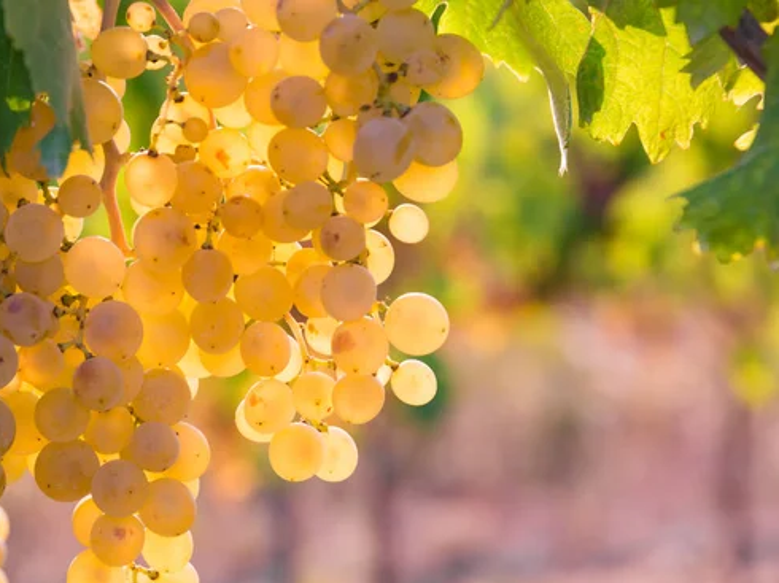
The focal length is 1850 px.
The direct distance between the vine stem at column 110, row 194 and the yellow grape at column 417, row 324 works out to 8.2 centimetres.
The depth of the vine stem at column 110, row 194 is 45.0 centimetres.
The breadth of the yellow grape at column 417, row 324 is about 1.5 centimetres.
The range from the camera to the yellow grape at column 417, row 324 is 45.7 centimetres.
